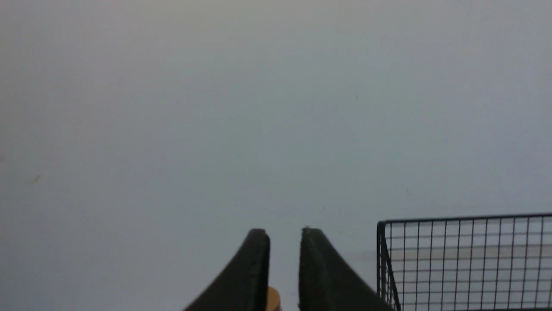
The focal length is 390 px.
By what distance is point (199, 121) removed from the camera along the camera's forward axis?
1.613ft

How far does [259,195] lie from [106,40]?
267 millimetres

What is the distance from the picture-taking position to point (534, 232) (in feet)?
1.62

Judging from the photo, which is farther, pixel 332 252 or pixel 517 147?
pixel 517 147

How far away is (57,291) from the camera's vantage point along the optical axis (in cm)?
57.7

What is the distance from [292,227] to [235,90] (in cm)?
19.8

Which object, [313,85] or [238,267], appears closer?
[238,267]

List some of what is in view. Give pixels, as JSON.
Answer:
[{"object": "gold cap", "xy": [272, 300]}]

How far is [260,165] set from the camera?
50.7 cm

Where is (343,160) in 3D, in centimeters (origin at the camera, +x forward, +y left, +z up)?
(49.7, -8.3, 0.0)

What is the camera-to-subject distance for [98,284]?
1.867 feet

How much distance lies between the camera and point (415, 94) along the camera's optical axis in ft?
1.51

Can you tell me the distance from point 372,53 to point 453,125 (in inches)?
5.24

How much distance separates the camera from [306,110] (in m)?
0.48

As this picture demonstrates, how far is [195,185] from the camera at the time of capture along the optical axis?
20.41 inches

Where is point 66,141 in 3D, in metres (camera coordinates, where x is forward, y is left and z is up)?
(0.505, 0.273, 0.024)

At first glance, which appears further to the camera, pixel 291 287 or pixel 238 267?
pixel 291 287

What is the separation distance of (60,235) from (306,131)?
1.217ft
